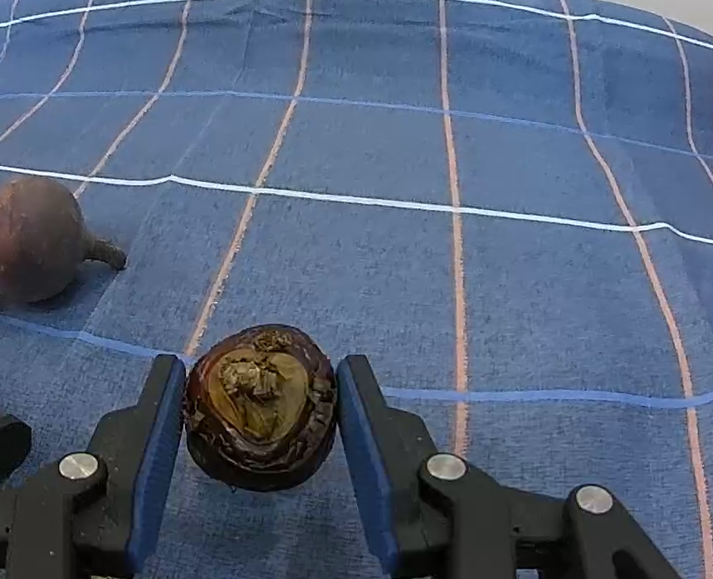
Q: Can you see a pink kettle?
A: no
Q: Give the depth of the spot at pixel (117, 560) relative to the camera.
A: around 6.1 cm
